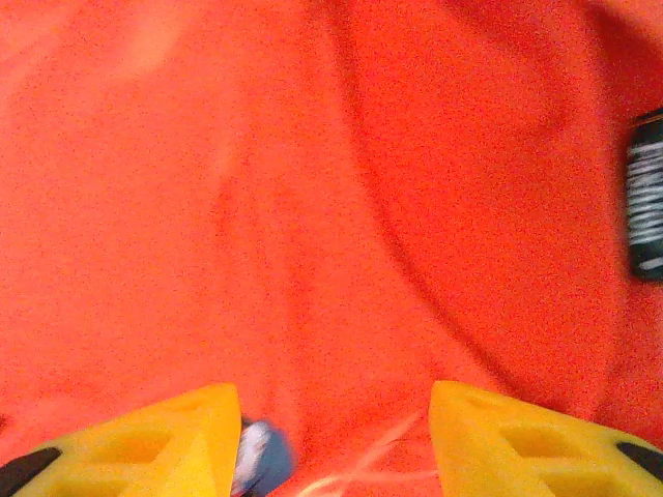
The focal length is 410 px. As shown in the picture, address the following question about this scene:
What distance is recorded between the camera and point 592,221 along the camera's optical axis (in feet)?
0.391

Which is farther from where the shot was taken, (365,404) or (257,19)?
(365,404)

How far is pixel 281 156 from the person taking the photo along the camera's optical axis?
148 millimetres

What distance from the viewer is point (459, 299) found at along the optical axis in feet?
0.459

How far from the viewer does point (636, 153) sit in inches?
4.35

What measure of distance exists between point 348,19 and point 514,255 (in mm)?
91

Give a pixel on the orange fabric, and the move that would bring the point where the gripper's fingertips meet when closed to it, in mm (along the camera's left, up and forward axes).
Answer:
(311, 207), offset (7, 51, 56)

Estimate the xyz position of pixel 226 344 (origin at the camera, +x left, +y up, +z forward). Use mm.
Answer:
(45, -42, 182)

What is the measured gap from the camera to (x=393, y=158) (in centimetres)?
13.4

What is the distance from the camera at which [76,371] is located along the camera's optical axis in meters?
0.226

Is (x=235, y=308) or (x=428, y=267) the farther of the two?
(x=235, y=308)

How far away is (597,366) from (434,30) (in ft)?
0.382

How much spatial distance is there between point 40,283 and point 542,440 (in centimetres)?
24.0

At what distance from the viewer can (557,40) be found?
0.361ft

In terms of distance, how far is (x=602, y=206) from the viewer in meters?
0.117

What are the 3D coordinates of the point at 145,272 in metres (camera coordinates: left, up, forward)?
(0.083, -0.011, 0.187)

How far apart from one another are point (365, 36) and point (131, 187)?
0.381 ft

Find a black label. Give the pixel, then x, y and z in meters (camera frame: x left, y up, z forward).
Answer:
(647, 207), at (-0.089, 0.012, 0.111)

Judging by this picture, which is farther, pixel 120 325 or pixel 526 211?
pixel 120 325
